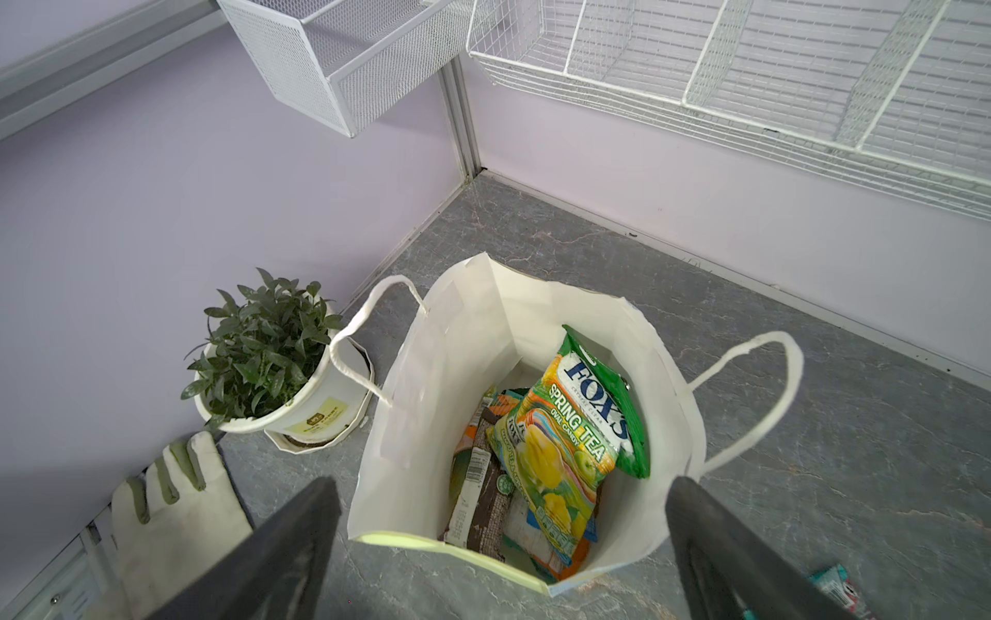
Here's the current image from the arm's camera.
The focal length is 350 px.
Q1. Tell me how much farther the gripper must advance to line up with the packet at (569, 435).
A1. 15.2 cm

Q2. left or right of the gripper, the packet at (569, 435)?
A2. right

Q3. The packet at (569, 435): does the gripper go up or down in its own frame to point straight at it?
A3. down

